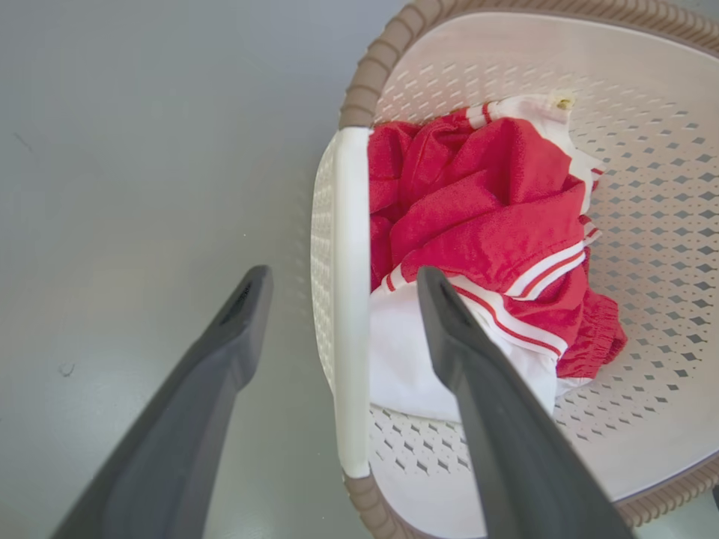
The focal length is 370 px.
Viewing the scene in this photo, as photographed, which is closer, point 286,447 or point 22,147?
point 22,147

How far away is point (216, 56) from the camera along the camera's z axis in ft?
0.694

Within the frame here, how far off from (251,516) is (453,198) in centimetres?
26.8

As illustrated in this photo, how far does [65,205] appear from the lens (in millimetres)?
193

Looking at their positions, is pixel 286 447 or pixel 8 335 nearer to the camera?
pixel 8 335

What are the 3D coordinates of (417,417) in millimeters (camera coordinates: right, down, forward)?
(33, 84, 212)

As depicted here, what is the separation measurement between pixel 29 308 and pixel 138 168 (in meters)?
0.103

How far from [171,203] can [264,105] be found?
0.086 metres

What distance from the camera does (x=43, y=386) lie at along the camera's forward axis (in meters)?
0.199

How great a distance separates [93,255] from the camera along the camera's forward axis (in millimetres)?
202

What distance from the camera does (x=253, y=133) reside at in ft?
0.744

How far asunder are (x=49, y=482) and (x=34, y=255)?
14.4 centimetres

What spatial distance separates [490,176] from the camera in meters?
0.192

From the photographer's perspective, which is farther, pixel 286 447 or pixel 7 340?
pixel 286 447

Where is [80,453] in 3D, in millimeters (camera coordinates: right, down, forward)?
(-174, 115, 212)

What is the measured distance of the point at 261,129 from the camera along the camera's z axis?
22.8 cm

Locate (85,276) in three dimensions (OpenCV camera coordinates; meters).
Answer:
(-0.162, 0.004, 0.202)

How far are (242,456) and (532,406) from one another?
24.8 centimetres

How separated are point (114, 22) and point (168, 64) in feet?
0.119

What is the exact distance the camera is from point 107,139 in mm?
196

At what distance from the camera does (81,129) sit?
0.190 metres
